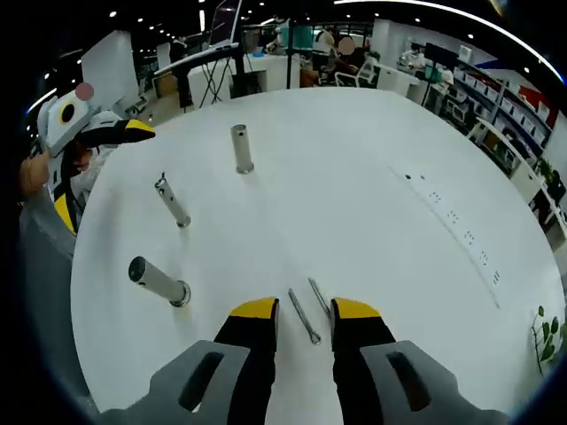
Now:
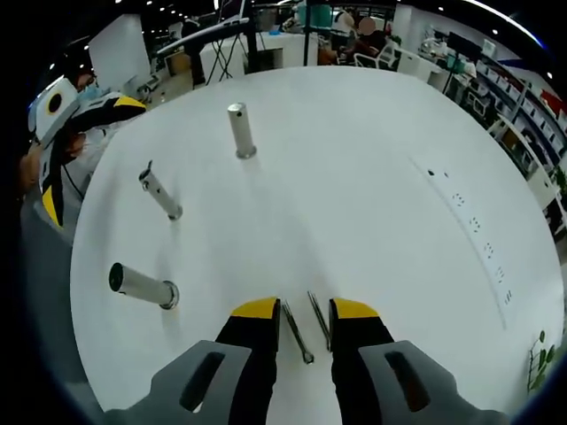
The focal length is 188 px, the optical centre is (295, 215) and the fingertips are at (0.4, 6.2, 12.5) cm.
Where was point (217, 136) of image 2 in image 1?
[215, 155]
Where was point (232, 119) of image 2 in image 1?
[234, 139]
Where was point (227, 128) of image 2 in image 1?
[227, 147]
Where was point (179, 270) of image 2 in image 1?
[190, 272]
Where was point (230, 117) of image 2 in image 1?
[233, 136]
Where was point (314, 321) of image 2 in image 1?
[317, 305]
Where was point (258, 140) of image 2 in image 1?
[255, 157]
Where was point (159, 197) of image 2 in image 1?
[171, 205]
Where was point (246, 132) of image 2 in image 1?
[246, 150]
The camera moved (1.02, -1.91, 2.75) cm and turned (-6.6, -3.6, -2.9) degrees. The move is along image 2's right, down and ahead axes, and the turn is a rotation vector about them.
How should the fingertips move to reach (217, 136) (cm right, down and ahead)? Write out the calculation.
In image 1: (215, 155)
Lens distortion: too large to triangulate
Depth by eye ≈ 24.0 cm
Right of the camera ≈ -11.4 cm
Down from the camera ≈ -11.6 cm
Offset = (right, down, depth) - fingertips = (-11.4, -11.6, 24.0) - (0.4, 6.2, 12.5) = (-11.8, -17.8, 11.5) cm
Is that point where the fingertips would close? no
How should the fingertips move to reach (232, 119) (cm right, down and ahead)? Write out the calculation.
In image 1: (234, 139)
Lens distortion: too large to triangulate
Depth by eye ≈ 16.8 cm
Right of the camera ≈ -6.5 cm
Down from the camera ≈ -9.9 cm
Offset = (right, down, depth) - fingertips = (-6.5, -9.9, 16.8) - (0.4, 6.2, 12.5) = (-6.9, -16.1, 4.3) cm
Is that point where the fingertips would close? no
